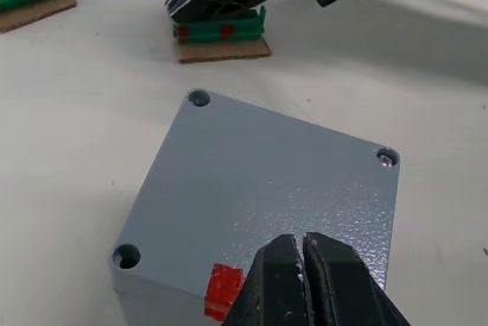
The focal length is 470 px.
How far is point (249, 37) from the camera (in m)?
0.25
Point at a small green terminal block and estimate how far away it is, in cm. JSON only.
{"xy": [248, 26], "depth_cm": 24.1}
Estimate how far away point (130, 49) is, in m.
0.25
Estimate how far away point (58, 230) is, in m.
0.19
